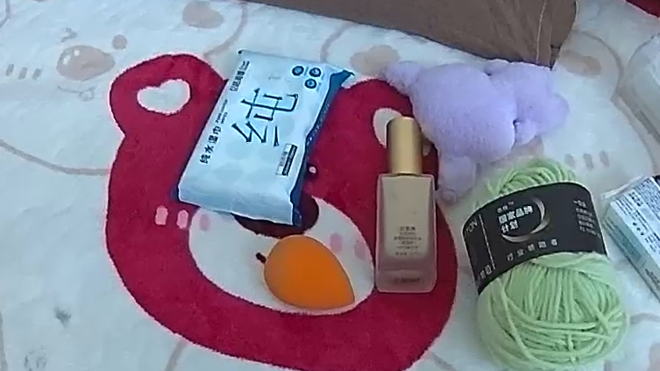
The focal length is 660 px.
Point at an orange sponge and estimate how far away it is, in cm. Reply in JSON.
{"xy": [309, 272], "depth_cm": 36.6}
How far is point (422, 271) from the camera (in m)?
0.369
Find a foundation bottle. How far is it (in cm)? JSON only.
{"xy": [406, 219], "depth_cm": 37.8}
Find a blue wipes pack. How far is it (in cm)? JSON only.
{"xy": [259, 136], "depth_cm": 40.9}
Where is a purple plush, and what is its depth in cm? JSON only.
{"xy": [480, 114], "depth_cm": 40.0}
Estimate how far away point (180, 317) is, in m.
0.374
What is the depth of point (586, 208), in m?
0.341
